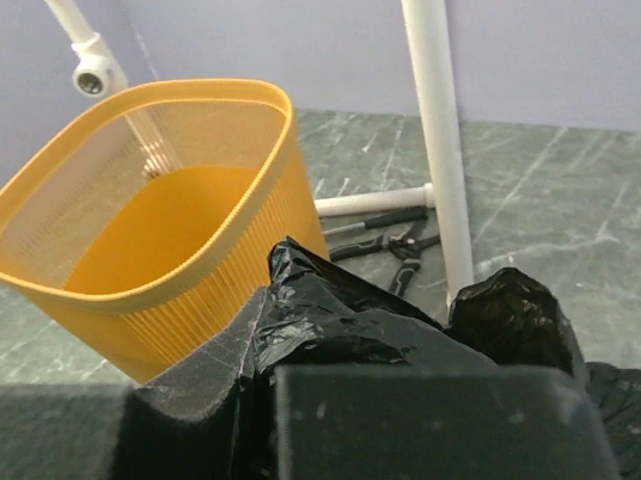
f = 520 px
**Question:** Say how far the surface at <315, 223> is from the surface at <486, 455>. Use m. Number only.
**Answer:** 0.438

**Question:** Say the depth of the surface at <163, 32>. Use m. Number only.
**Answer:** 0.995

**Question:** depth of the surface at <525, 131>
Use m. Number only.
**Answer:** 0.760

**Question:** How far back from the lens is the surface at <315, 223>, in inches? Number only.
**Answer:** 18.4

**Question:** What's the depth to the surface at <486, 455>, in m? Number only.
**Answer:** 0.031

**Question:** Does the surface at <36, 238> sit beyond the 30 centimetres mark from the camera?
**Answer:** yes

